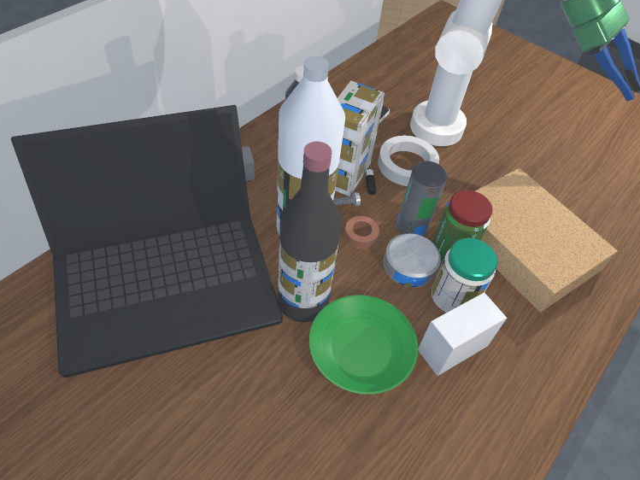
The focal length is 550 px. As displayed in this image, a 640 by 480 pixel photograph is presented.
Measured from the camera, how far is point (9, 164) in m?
0.910

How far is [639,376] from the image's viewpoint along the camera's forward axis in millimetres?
1609

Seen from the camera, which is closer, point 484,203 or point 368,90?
point 484,203

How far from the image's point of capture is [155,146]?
0.788 m

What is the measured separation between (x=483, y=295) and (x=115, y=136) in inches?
21.75

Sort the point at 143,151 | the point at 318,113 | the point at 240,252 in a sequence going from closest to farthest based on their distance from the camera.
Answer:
the point at 318,113 < the point at 143,151 < the point at 240,252

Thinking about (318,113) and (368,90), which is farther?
(368,90)

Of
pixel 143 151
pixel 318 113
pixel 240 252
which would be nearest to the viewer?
pixel 318 113

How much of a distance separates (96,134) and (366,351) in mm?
480

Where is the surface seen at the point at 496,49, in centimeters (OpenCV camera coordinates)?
(41.3, -44.4, 127.5)

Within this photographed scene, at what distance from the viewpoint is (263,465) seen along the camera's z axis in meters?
0.670

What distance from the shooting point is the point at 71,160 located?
76.1 cm

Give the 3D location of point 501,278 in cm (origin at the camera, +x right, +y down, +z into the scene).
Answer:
(28.8, 6.1, 87.1)

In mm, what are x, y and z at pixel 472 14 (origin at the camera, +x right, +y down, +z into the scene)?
(241, -355, 859)

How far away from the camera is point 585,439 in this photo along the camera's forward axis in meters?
1.480

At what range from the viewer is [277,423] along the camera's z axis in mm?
703

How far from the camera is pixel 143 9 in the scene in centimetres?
94.0

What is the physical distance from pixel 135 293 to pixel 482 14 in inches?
26.70

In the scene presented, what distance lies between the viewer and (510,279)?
862 millimetres

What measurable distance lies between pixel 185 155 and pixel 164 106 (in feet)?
1.159

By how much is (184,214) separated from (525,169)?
0.630 m

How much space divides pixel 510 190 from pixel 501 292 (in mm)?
179

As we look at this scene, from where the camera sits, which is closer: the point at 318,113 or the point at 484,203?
the point at 318,113
